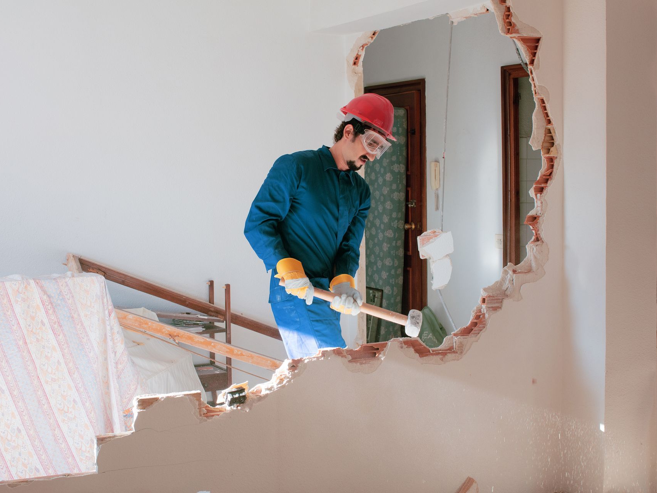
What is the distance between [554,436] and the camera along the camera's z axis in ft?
7.21

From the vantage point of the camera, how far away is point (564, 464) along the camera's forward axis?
2.20 m

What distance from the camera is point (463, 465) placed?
2022 millimetres

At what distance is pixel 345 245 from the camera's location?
2.58 m

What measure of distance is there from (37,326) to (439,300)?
3582 mm

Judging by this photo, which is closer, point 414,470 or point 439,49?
point 414,470

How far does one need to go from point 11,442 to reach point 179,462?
1.00 m

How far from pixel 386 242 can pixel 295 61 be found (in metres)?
2.01

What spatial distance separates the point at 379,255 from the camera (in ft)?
17.0

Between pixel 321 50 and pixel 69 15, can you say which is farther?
pixel 321 50

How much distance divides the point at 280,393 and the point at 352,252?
1.04 metres

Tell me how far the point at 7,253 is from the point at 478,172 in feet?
11.1

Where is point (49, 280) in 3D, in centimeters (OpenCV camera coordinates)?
(-102, 12, 209)

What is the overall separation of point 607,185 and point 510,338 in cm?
64

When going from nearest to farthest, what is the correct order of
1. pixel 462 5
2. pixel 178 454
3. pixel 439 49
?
1. pixel 178 454
2. pixel 462 5
3. pixel 439 49

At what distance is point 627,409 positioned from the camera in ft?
6.98

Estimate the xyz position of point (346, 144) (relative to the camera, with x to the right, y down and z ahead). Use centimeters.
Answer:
(8, -43, 239)

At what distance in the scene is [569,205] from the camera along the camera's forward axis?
212cm

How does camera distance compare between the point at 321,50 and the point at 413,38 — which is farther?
the point at 413,38

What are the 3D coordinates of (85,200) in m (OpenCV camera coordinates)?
(-1.36, -0.26, 3.19)

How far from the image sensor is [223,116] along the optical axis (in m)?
3.58

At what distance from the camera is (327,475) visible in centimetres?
173

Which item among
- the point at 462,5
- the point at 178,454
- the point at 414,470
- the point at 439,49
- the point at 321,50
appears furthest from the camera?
the point at 439,49
